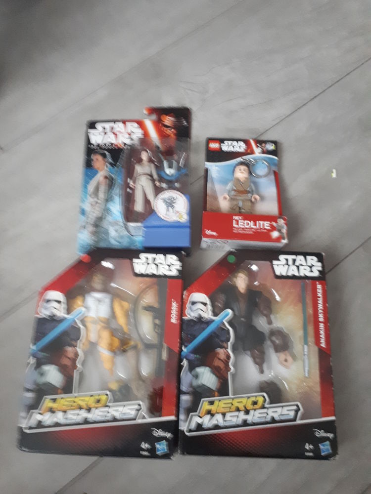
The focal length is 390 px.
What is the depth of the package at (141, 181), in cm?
48.7
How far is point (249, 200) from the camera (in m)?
0.461
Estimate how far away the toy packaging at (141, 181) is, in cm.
48.7
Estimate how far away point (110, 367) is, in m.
0.397
